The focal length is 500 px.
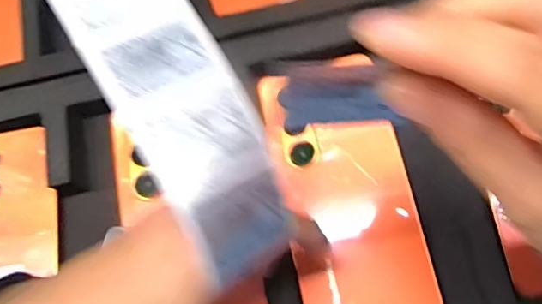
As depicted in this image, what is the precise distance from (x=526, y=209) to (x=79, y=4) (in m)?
0.184

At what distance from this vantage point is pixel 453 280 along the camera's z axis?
275 mm

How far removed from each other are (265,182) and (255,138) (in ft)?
0.060

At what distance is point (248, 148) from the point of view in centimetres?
19.7

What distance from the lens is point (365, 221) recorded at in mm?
291

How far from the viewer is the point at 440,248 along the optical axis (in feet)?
0.925

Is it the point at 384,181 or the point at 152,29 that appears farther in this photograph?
the point at 384,181

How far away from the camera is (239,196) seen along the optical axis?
0.191 meters

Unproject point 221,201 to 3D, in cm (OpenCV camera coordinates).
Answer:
(-1.8, 1.9, 18.8)

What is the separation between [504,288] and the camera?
0.262m

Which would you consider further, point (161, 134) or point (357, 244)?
point (357, 244)

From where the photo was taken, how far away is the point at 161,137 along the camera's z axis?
0.188 meters

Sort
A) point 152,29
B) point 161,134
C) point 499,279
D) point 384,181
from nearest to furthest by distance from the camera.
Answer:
1. point 161,134
2. point 152,29
3. point 499,279
4. point 384,181

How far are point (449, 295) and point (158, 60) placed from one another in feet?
0.654

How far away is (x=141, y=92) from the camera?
0.644ft

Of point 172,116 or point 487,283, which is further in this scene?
point 487,283

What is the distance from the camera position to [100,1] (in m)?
0.213

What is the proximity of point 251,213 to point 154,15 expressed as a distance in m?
0.091

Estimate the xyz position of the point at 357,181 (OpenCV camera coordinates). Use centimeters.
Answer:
(5.3, 1.8, 29.8)

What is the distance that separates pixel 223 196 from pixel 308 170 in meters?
0.122

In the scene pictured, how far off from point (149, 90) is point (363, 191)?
0.150m

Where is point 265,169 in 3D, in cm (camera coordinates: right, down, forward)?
(-0.2, 0.7, 19.9)

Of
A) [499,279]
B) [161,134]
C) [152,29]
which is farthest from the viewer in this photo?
[499,279]
